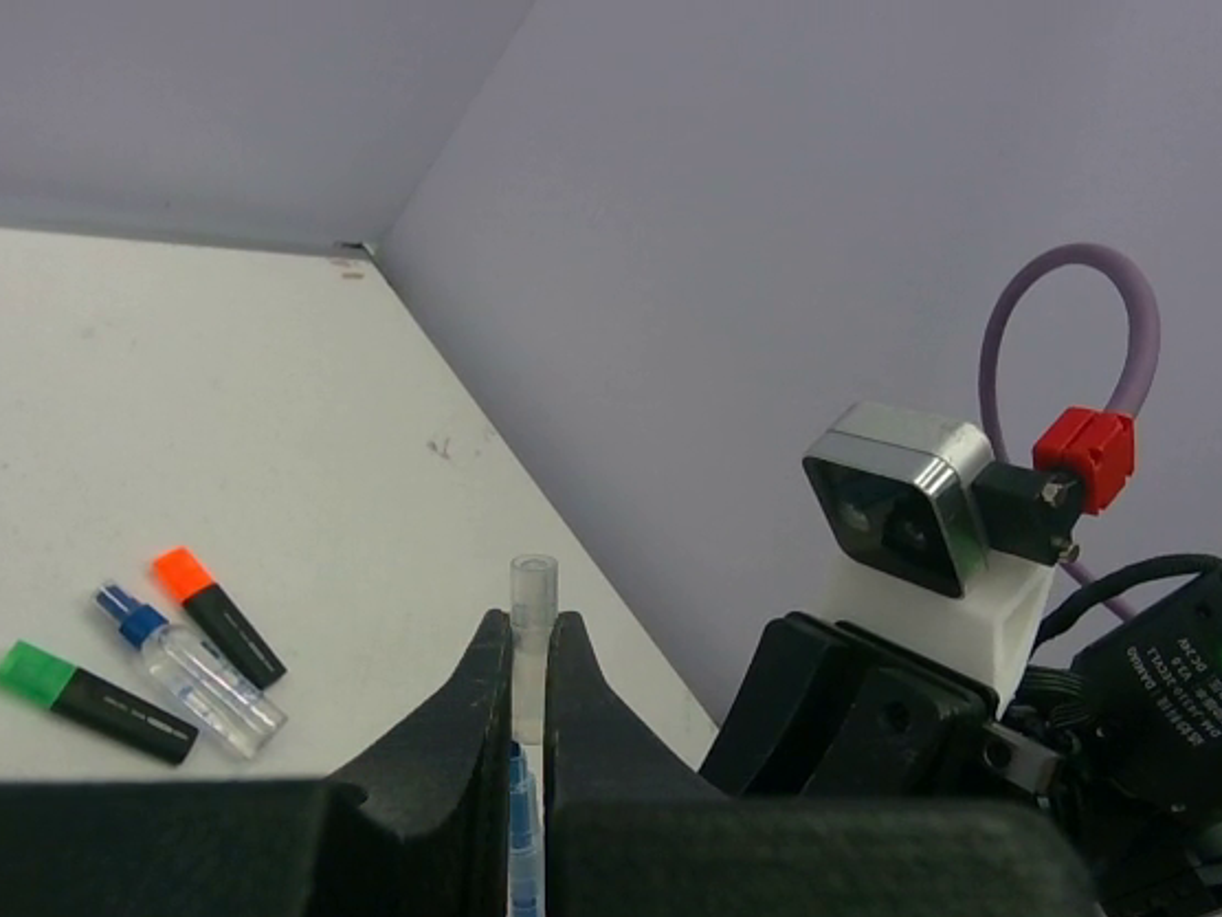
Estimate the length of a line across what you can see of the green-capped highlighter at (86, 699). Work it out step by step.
True size ≈ 10.4 cm
Edges: (2, 660), (191, 749)
Size in pixels = sqrt((191 - 2)^2 + (749 - 660)^2) = 209 px
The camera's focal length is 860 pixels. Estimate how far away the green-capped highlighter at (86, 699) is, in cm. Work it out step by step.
Distance from the camera = focal length * true size / size in pixels = 860 * 10.4 / 209 = 42.8 cm
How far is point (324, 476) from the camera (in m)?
0.69
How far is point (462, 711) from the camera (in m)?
0.10
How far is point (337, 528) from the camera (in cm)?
66.0
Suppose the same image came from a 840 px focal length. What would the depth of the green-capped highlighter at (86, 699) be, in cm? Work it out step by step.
Distance from the camera = focal length * true size / size in pixels = 840 * 10.4 / 209 = 41.8 cm
